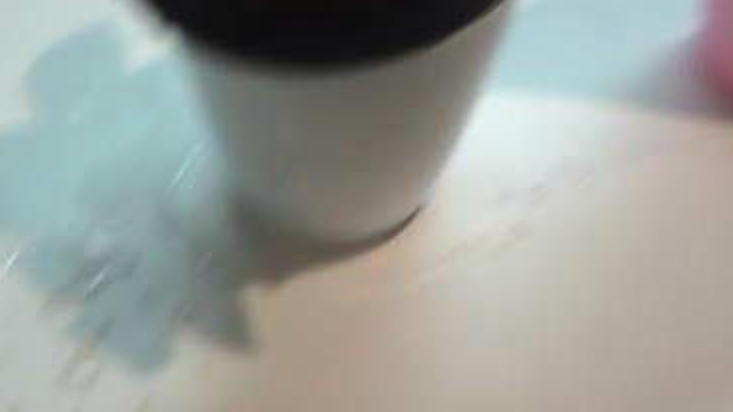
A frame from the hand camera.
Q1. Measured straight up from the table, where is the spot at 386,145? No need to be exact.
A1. 8 centimeters.

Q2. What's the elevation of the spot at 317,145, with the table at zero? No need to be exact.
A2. 9 centimeters.

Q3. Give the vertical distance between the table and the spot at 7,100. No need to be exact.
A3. 0 centimeters.

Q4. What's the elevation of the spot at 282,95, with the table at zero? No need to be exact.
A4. 11 centimeters.

